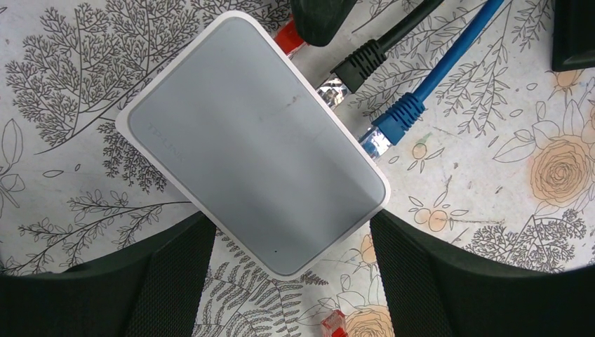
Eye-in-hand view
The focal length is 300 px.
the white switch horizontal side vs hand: left
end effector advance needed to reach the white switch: 0.7 cm
